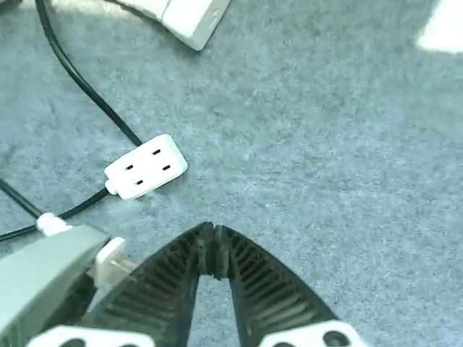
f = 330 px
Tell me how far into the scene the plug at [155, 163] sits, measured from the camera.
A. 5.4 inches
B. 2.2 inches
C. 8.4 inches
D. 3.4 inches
C

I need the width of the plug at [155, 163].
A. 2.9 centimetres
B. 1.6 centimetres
A

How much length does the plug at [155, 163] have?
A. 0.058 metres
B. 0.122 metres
A

